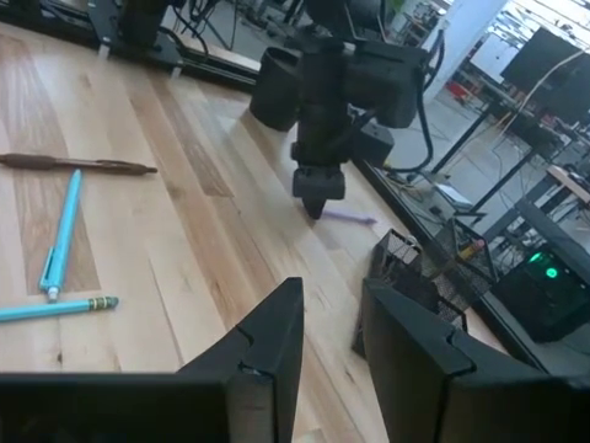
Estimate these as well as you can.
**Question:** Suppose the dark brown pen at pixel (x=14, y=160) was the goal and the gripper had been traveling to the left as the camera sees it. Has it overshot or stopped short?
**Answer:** stopped short

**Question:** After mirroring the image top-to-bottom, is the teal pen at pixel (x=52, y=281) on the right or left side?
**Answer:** left

